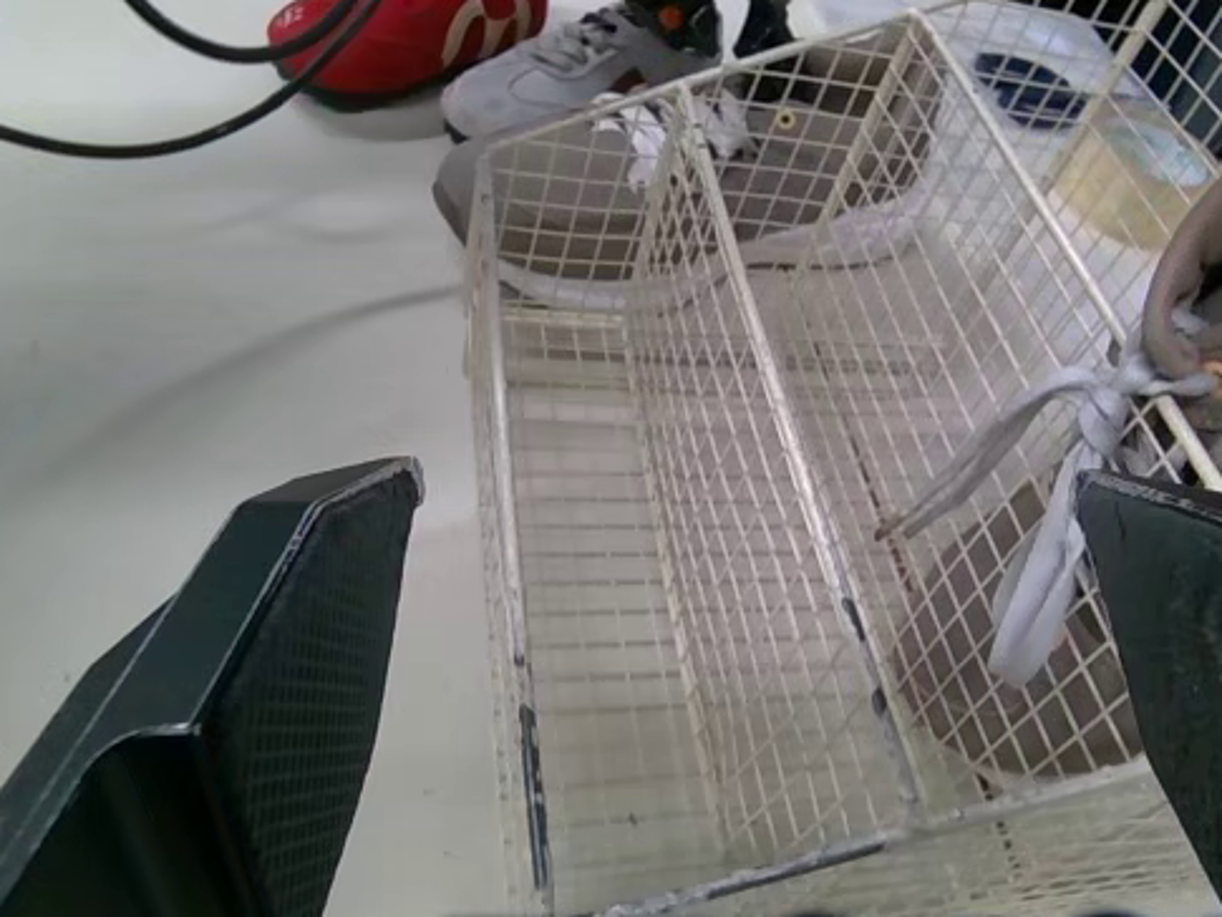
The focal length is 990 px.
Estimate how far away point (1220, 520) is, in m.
0.077
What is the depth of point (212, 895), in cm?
6.3
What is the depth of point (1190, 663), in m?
0.080
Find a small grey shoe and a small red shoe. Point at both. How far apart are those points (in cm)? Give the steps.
Small grey shoe: at (553, 71), depth ≈ 46.5 cm
Small red shoe: at (464, 1), depth ≈ 49.3 cm
Difference across the image ≈ 6.7 cm
Depth difference = 49.3 − 46.5 = 2.8 cm
Straight-line distance = √(difference across the image² + depth difference²) = √(6.7² + 2.8²) = 7.3 cm
